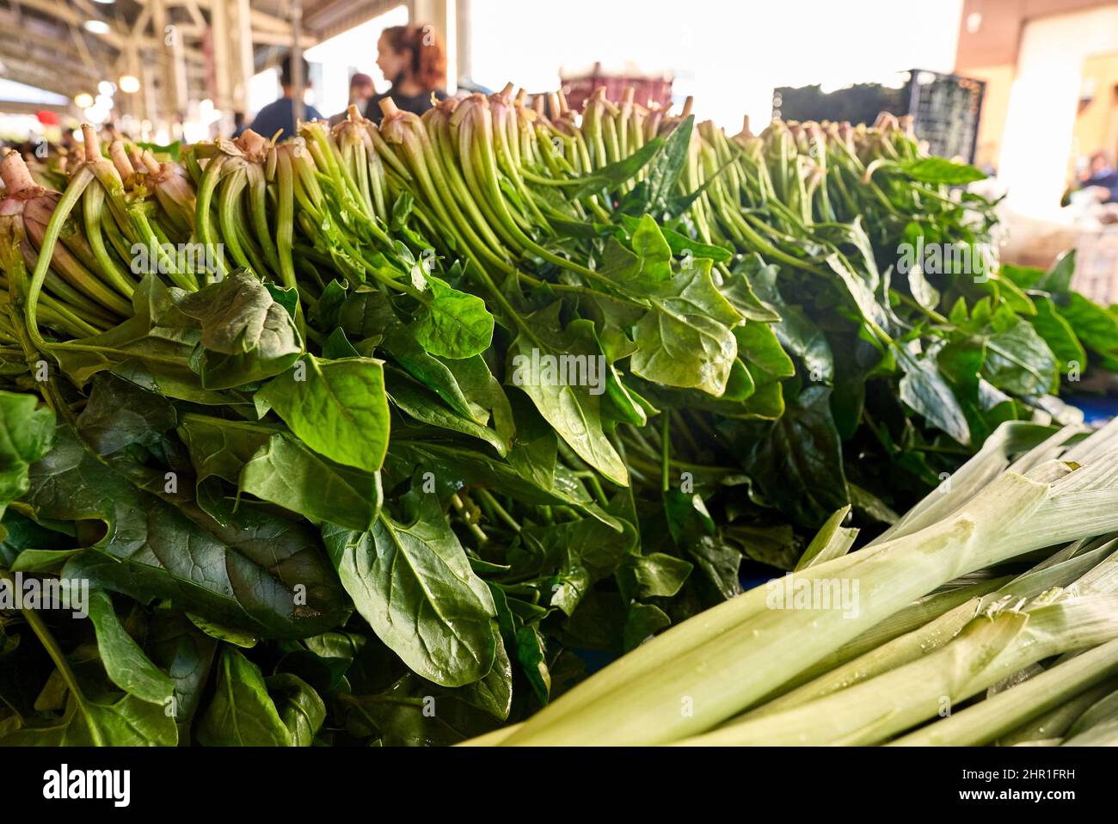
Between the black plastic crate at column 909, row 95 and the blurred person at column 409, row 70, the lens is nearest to the black plastic crate.
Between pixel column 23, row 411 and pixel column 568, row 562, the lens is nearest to pixel column 23, row 411.
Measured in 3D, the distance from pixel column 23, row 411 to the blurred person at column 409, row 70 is 8.4 ft.
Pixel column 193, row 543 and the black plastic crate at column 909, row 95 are 7.9 ft apart.
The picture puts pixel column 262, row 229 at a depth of 5.2 ft.
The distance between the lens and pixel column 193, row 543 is 4.6 ft.
